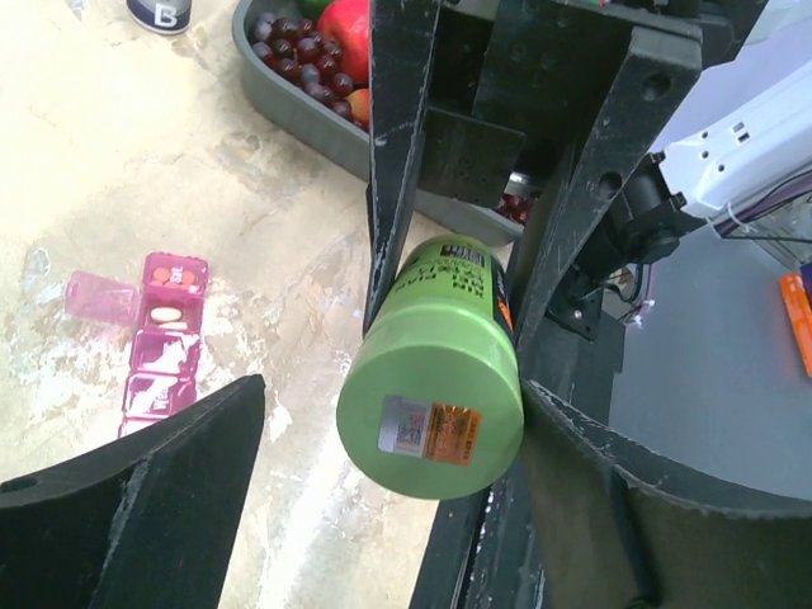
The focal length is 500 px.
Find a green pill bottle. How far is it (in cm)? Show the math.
Location: (429, 415)
Edges: (347, 379), (516, 359)
Span in pixels = sqrt((516 - 347)**2 + (379 - 359)**2) = 170 px
Actual span ~ 4.5 cm
Distance from the camera = focal length * actual span / span in pixels = 500 * 4.5 / 170 = 13.2 cm
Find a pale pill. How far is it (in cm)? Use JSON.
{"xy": [161, 314], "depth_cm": 33.6}
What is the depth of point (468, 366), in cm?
11.9
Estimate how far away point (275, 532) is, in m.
0.32
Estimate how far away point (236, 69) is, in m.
0.46
